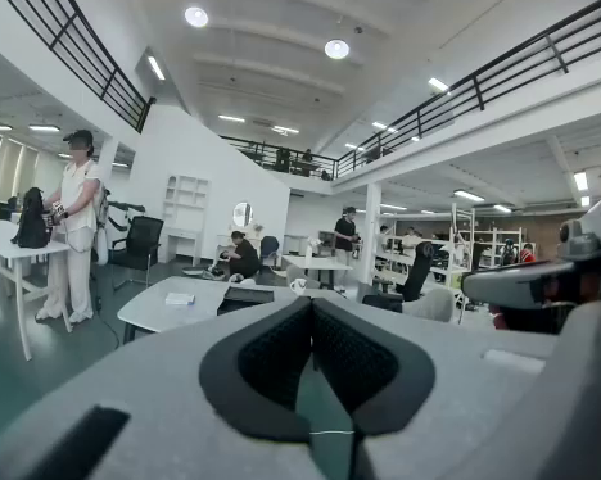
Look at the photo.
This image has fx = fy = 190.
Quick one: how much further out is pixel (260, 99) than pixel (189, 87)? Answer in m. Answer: Around 1.46 metres
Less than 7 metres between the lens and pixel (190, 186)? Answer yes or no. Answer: Yes
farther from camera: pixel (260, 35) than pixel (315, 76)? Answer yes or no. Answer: No
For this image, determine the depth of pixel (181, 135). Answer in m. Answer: Around 3.81 metres
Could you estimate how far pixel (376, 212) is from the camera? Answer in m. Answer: Around 4.32 metres
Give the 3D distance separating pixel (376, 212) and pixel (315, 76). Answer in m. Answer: Around 5.10 metres
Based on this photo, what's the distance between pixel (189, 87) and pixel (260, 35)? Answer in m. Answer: Around 3.23 metres
